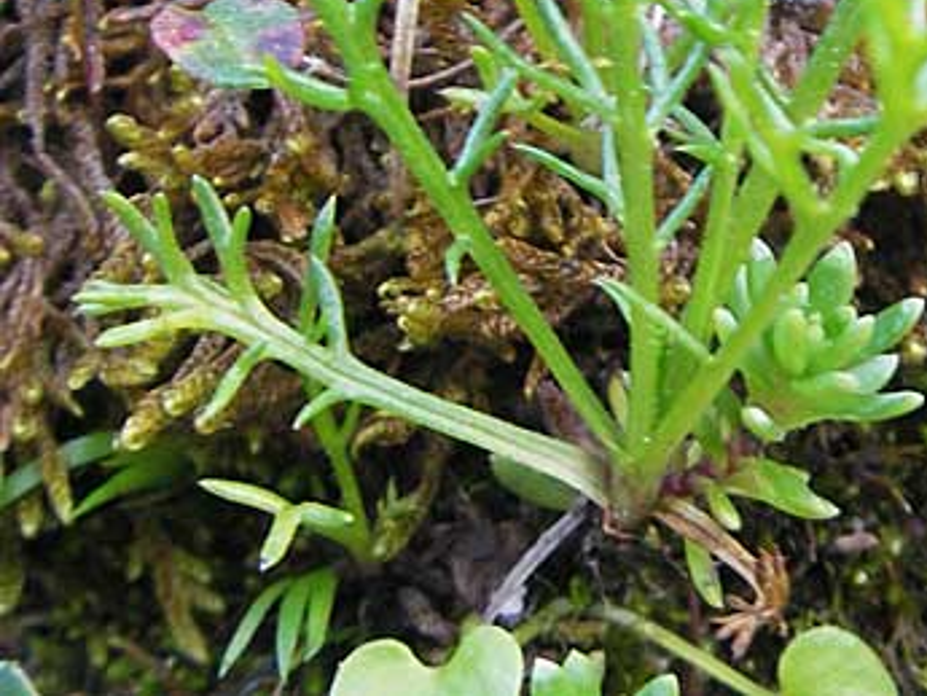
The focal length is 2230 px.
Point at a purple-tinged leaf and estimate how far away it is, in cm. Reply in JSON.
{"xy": [232, 38], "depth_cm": 18.1}
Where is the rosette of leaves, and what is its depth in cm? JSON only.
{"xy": [818, 350], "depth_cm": 15.2}
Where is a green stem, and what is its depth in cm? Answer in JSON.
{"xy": [428, 162], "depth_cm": 15.5}
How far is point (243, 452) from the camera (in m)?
0.18
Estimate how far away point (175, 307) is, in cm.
15.5
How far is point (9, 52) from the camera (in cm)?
19.3
